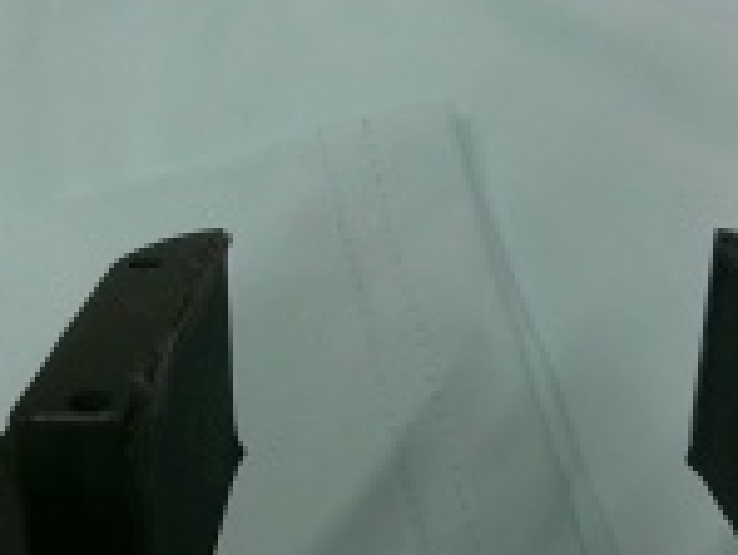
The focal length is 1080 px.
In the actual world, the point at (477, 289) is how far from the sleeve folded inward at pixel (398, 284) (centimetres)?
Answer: 1.1 cm
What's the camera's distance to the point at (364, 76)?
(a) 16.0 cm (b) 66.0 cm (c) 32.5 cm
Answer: a
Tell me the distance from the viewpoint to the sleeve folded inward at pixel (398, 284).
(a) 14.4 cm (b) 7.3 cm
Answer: a
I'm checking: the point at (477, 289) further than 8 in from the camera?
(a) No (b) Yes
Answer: a
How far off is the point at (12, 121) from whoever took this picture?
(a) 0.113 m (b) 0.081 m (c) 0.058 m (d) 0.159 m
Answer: d
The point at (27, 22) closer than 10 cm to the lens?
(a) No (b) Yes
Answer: a
